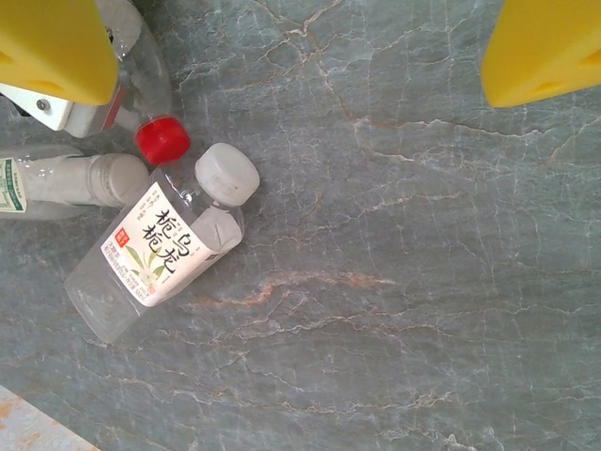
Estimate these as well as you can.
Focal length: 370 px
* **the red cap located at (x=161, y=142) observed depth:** 24.9 centimetres
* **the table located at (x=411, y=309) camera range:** 23.7 centimetres
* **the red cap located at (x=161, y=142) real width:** 3.4 centimetres
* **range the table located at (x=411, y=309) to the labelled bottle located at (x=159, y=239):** 17.3 centimetres
